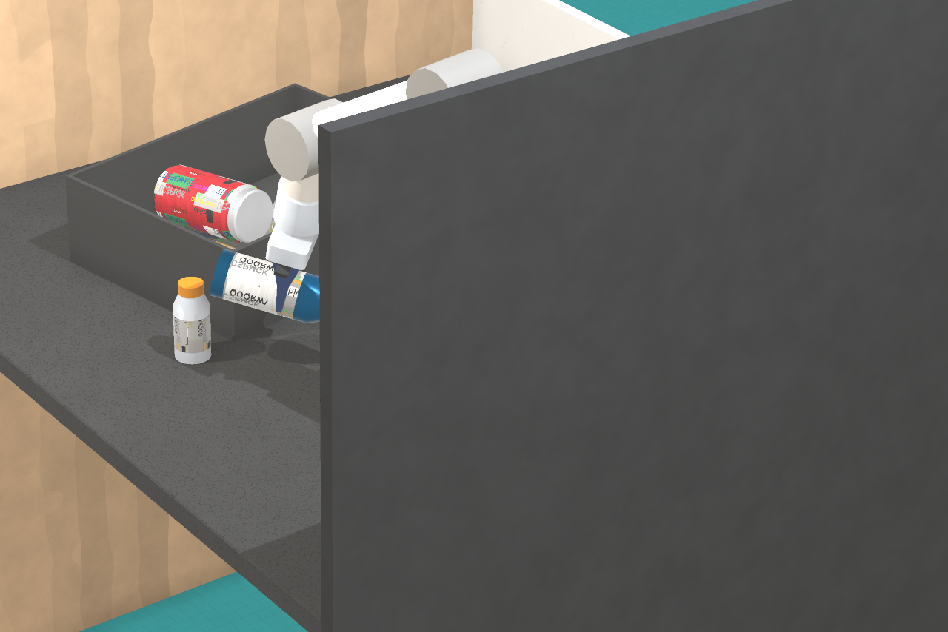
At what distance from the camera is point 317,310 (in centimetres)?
319.4

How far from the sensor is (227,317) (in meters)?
3.297

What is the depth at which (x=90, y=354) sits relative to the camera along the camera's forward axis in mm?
3272

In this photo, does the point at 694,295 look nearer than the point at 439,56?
Yes

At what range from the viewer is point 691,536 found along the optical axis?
10.022ft

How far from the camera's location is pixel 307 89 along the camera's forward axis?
3667mm

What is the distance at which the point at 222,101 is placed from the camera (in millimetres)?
3826

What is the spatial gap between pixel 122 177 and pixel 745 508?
933 millimetres

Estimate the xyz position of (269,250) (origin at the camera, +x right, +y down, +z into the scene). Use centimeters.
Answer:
(-23.0, -7.4, 310.3)

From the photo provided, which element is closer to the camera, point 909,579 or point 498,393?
point 498,393

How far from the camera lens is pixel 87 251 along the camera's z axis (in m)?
3.446

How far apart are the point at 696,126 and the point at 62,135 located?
118.1 cm

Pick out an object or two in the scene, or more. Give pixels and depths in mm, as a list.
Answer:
- bottle [192,322]: 3229 mm

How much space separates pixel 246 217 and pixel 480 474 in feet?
2.113

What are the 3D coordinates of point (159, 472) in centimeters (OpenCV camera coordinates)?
(-34.7, 17.3, 304.2)

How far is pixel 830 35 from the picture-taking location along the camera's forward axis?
2864mm

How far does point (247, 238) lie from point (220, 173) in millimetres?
322

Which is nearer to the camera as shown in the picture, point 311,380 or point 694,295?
point 694,295
